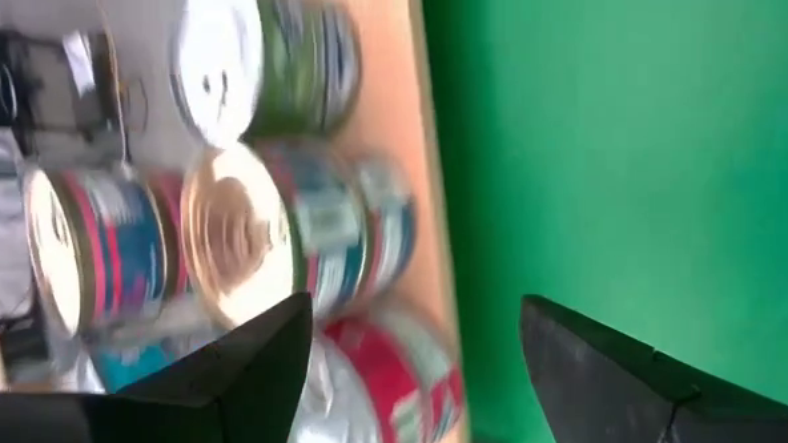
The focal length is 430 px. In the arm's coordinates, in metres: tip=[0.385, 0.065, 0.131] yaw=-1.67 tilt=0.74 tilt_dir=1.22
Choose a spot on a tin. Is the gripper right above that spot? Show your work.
Tin: at (92, 220)
Spot straight below the gripper: (582, 244)
Offset right in the picture: about -0.171 m
Offset up in the picture: about 0.014 m
Picture right, in the arm's axes = (cos(yaw), sin(yaw)) = (cos(-1.67), sin(-1.67)) = (-0.099, -0.995)
Picture up, in the arm's axes = (-sin(yaw), cos(yaw)) = (0.995, -0.099)
Move = offset right * picture right + offset up * picture up = -0.171 * (-0.099, -0.995) + 0.014 * (0.995, -0.099) = (0.031, 0.169) m
Goal = tip + move = (0.385, 0.065) + (0.031, 0.169) = (0.416, 0.234) m
Distance to move = sqrt(0.031^2 + 0.169^2) = 0.172 m
Lined up (within 0.02 m)? 0.172 >= 0.02, so no
